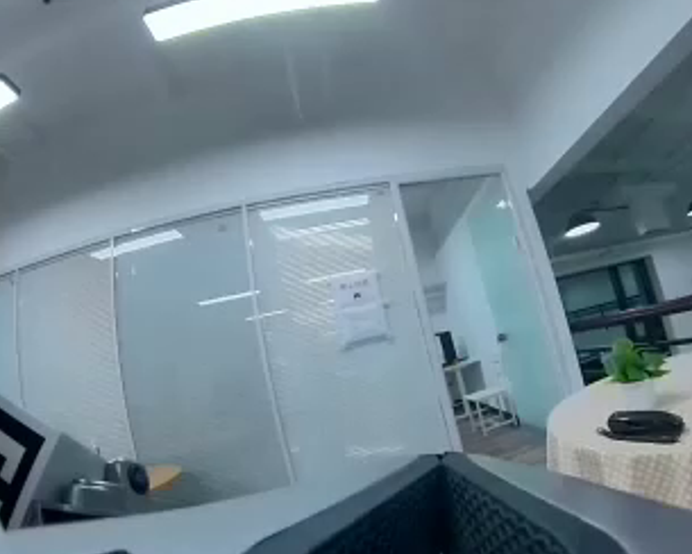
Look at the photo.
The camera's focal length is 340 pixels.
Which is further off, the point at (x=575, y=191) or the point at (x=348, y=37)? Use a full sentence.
Between the point at (x=575, y=191) and the point at (x=348, y=37), the one lying at greater depth is the point at (x=575, y=191).

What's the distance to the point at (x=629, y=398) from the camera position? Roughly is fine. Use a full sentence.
The camera is separated from the point at (x=629, y=398) by 0.7 m.

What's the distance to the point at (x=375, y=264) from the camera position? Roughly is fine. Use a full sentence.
Relative to the camera, the point at (x=375, y=264) sits at a depth of 2.4 m.

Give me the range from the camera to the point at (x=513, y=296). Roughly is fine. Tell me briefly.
The point at (x=513, y=296) sits 2.6 m from the camera.

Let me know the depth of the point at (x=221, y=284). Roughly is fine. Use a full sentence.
Seen from the camera, the point at (x=221, y=284) lies at a depth of 2.4 m.

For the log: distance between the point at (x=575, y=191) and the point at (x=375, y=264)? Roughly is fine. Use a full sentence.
The direct distance between the point at (x=575, y=191) and the point at (x=375, y=264) works out to 4.6 m.

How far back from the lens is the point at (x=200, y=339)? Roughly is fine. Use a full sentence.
The distance between the lens and the point at (x=200, y=339) is 2.3 m.

